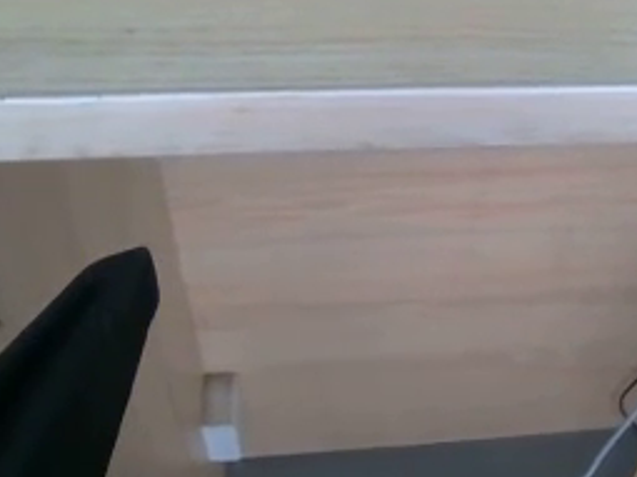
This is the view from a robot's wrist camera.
**Question:** How distant is the spot at (x=543, y=26) from the spot at (x=615, y=373)? I need it in cm. Roughly is fine. Return JSON.
**Answer:** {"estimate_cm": 99}

**Question:** Not the pixel distance, the real one: how far is the spot at (x=433, y=173) from the spot at (x=256, y=43)? I need it in cm. Roughly is fine. Return JSON.
**Answer:** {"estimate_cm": 65}

**Question:** What's farther from the viewpoint: the spot at (x=525, y=163) or the spot at (x=68, y=116)? Return JSON.
**Answer:** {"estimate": "spot at (x=525, y=163)"}

**Question:** 40 cm: is the spot at (x=256, y=43) farther than that from the camera? Return JSON.
**Answer:** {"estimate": false}

